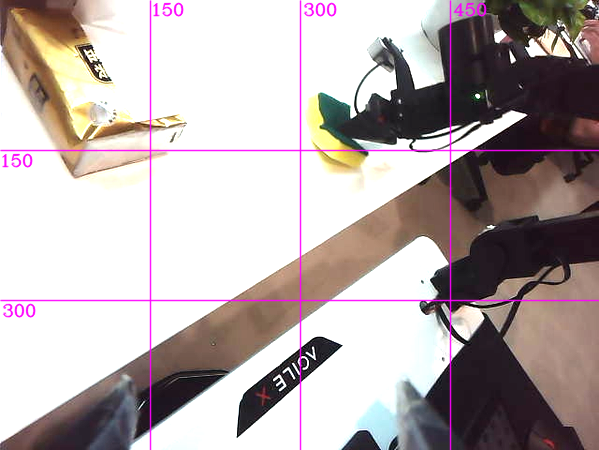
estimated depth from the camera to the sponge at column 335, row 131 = 0.561 m
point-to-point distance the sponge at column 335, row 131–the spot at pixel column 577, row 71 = 0.270 m
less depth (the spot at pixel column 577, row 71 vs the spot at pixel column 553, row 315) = The spot at pixel column 577, row 71
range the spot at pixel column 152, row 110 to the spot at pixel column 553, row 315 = 2.257 m
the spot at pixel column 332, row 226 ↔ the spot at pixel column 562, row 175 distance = 2.863 m
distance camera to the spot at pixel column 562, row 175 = 2.843 m
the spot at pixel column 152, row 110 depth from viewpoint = 0.387 m
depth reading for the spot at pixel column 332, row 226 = 0.539 m
